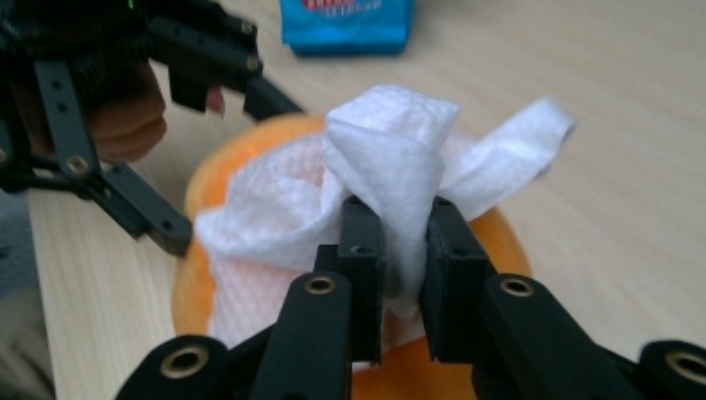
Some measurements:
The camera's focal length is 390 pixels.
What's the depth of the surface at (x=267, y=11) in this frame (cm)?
The z-distance from the camera to the surface at (x=267, y=11) is 43 centimeters.

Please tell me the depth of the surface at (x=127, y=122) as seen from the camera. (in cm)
By my estimate, the surface at (x=127, y=122) is 19 centimeters from the camera.

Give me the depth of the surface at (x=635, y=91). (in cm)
The distance from the camera to the surface at (x=635, y=91) is 29 centimeters.

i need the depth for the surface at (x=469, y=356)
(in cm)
The surface at (x=469, y=356) is at a depth of 8 centimeters.

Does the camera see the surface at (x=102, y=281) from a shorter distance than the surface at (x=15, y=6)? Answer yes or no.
no

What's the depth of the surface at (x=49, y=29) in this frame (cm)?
The distance from the camera to the surface at (x=49, y=29) is 14 centimeters.

